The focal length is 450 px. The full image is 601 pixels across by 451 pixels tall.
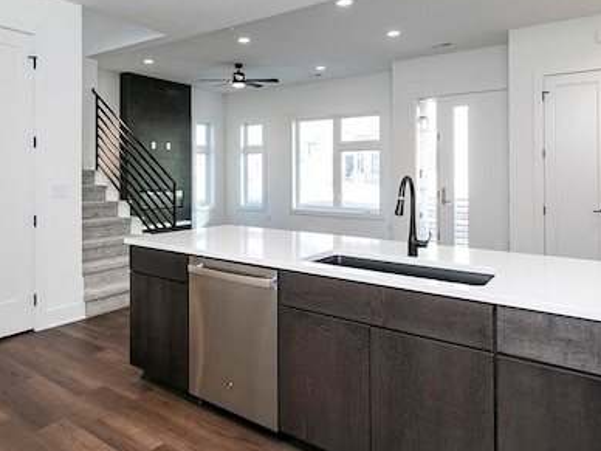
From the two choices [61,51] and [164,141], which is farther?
[164,141]

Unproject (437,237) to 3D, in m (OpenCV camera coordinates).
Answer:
(1.84, 0.14, 6.57)

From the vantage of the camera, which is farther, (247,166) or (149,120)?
(247,166)

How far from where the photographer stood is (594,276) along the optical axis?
1.98m

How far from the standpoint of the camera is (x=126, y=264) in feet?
15.3

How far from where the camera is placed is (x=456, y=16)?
471 cm

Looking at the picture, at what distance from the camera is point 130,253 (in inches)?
114

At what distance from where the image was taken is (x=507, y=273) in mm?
2008

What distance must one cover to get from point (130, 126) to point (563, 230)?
6100mm

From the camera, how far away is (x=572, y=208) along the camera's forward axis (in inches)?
205

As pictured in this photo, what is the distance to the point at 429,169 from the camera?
654 centimetres

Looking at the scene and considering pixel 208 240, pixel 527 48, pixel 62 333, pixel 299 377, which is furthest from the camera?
pixel 527 48

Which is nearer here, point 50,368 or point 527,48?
point 50,368

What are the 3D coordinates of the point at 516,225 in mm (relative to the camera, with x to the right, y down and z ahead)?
(2408, -26, 5507)

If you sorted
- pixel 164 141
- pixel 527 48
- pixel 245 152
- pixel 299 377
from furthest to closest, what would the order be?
pixel 245 152, pixel 164 141, pixel 527 48, pixel 299 377

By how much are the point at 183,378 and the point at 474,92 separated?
205 inches

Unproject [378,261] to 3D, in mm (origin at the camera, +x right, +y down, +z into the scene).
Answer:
(385, 174, 2413)

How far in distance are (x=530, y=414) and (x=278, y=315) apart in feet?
3.47

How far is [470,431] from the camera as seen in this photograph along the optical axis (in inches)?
70.9

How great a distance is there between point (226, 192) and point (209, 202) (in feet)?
1.50

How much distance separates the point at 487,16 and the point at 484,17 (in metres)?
0.05

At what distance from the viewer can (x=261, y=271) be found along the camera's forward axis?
7.50 ft

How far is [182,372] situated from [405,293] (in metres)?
1.47
